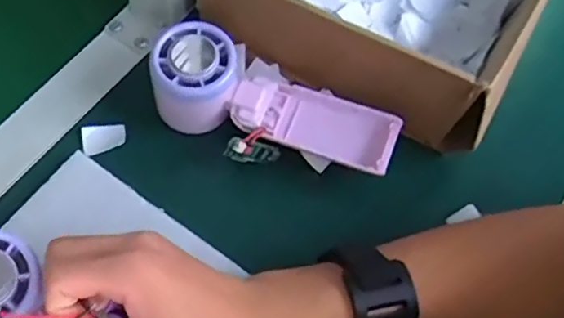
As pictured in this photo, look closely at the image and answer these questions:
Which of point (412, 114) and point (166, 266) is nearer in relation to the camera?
point (166, 266)

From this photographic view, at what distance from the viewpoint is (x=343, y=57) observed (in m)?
0.41

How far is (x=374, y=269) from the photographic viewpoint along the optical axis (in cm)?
32.3

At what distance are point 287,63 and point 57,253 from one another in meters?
0.23

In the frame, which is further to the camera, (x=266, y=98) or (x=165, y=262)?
(x=266, y=98)

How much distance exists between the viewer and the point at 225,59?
39.0 centimetres

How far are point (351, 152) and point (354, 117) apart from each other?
0.089 ft

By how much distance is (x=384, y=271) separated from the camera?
12.75 inches

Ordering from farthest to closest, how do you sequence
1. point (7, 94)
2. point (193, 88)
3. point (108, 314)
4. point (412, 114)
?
point (7, 94)
point (412, 114)
point (193, 88)
point (108, 314)

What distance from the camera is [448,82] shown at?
1.262 ft

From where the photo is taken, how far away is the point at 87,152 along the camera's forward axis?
398 millimetres

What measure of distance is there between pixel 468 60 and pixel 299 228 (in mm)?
169

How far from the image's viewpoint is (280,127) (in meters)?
0.40

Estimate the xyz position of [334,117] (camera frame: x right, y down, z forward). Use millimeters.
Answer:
(33, -27, 411)

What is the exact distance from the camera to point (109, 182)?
38.2 centimetres

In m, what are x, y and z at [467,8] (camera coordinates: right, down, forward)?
(0.134, -0.109, 0.483)

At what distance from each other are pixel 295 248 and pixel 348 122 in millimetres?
95

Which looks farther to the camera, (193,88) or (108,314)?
(193,88)

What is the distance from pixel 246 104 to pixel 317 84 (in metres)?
0.07

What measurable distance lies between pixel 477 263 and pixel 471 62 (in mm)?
171

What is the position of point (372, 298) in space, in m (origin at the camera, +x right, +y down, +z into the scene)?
(0.046, 0.073, 0.315)

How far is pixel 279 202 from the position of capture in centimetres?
42.6

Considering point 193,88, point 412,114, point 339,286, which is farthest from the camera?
point 412,114
